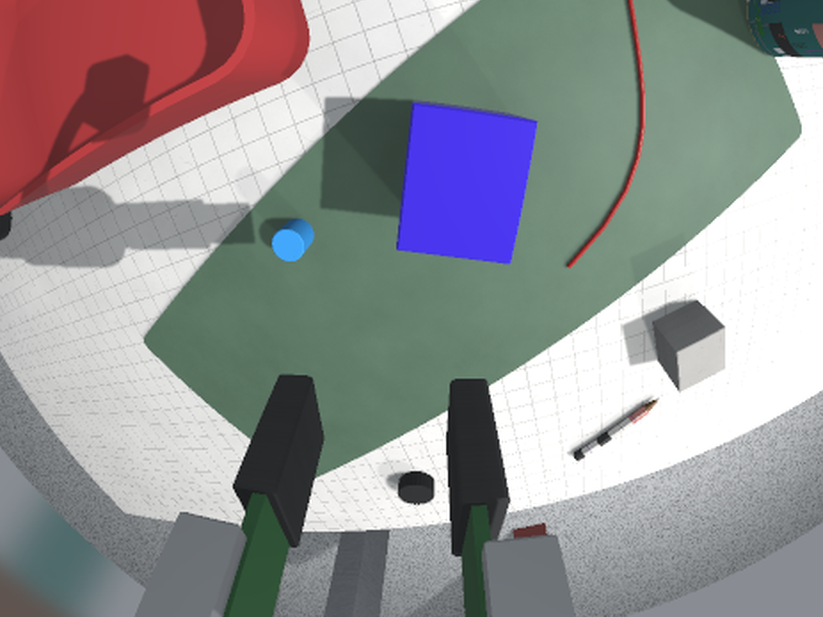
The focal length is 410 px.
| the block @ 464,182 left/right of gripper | Right. |
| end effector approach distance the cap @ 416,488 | 154 mm. |
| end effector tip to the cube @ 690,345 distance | 253 mm. |
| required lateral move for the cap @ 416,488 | Right. |
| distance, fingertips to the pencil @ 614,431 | 318 mm. |
